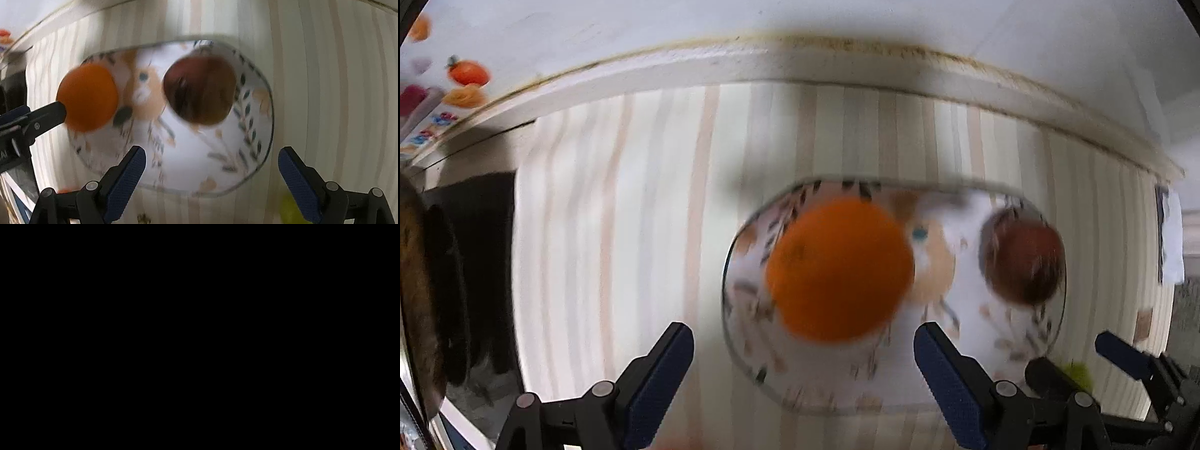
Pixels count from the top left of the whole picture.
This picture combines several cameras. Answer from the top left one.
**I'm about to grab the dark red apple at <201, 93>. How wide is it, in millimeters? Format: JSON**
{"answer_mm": 59}

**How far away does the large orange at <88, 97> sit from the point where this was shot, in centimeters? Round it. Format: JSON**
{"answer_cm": 15}

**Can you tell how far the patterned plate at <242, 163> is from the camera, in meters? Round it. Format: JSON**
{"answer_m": 0.17}

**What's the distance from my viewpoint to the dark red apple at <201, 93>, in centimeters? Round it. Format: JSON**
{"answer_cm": 13}

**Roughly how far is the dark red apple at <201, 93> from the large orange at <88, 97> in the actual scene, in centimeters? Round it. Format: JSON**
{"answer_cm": 12}

